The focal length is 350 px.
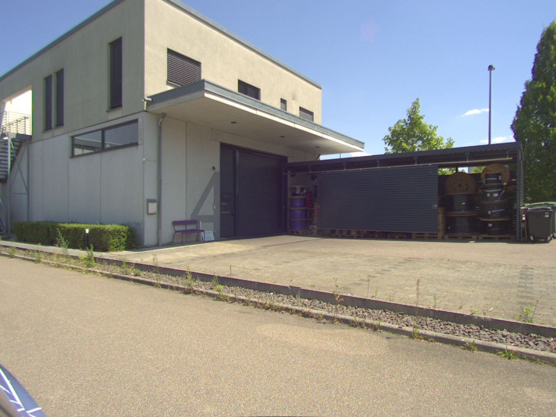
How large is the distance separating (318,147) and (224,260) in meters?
11.2

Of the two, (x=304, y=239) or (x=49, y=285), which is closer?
(x=49, y=285)

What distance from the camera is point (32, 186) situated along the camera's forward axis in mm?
18228

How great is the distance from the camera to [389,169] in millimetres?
15128

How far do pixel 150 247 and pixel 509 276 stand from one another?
10625 mm

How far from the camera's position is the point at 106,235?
1148 cm

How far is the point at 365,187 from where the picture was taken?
15.7m

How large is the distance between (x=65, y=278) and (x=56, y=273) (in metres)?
0.91

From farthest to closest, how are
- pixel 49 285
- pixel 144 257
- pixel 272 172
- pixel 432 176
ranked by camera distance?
pixel 272 172 → pixel 432 176 → pixel 144 257 → pixel 49 285

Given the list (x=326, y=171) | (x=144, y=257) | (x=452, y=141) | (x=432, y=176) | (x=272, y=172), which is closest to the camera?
(x=144, y=257)

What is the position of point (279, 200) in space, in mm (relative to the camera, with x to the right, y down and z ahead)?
(90, -434, 19334)

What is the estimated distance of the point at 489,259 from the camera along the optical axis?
8544mm

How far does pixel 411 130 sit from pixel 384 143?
1.93m

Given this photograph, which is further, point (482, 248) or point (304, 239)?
point (304, 239)

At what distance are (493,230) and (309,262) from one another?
8.92 metres

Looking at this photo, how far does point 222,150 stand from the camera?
51.7 ft

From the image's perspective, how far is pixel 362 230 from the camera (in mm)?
15934

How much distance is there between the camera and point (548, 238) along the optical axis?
38.3 ft

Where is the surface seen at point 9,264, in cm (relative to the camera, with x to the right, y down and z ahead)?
(-813, 166, 1060)

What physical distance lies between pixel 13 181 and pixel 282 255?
1581cm

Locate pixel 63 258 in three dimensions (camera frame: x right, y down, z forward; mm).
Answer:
(-6567, 1487, 10667)

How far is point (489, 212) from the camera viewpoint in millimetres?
13300
